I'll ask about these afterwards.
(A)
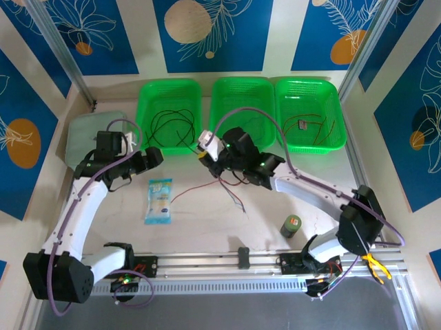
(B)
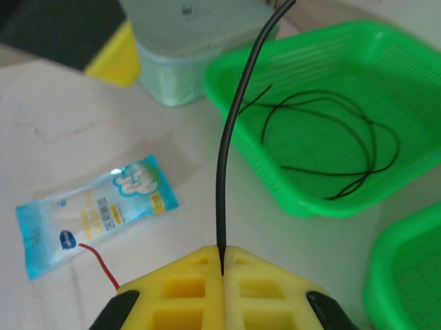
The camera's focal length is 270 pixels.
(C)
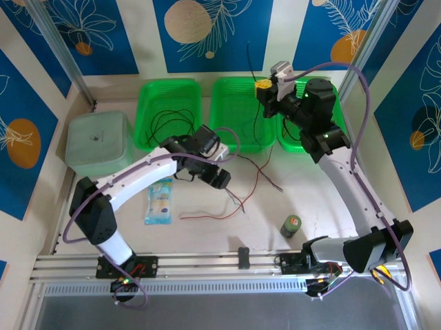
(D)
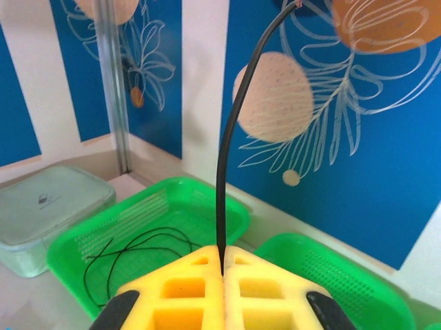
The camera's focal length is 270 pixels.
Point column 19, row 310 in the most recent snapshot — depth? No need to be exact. 494 mm.
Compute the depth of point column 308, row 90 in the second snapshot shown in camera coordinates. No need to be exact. 486 mm.
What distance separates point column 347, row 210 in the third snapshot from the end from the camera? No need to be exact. 254 mm.
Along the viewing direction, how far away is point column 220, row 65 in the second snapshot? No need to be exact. 366 mm.
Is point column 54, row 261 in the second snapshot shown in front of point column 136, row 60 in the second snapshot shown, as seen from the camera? No.
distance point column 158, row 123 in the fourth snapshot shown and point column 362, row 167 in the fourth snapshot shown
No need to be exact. 532 mm.
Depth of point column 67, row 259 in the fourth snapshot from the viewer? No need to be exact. 517 mm.
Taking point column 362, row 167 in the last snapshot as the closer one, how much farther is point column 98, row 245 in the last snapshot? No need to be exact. 139 mm.
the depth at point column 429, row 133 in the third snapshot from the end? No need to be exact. 435 mm.
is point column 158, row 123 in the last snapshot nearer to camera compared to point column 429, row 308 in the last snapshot No.
